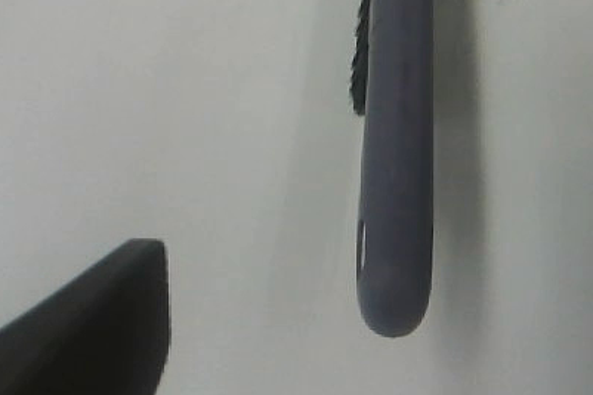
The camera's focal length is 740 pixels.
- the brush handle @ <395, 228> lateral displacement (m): right: 0.003
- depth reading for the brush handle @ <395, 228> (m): 0.255
